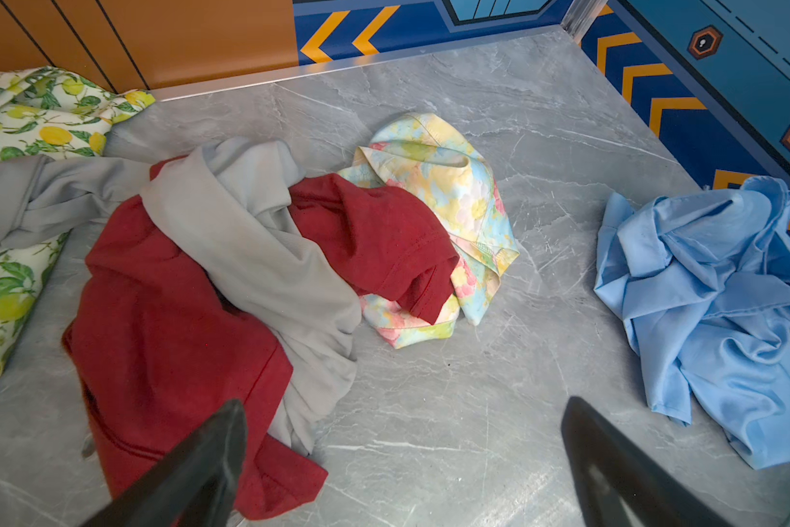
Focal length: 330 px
if the hand moves 0.1 meters straight ahead, does it still fall short of the pastel floral cloth near (451, 198)
=> yes
For the pastel floral cloth near (451, 198), what's the left/right correction for the gripper?
=> 0.047 meters right
What lateral correction lines the TCP up with the blue cloth near (722, 289)?
=> 0.355 meters right
How far are the gripper fingertips from the grey garment near (255, 248)?
=> 0.181 meters
What's the left-right separation from the fingertips to the dark red garment near (179, 323)?
=> 0.147 meters left
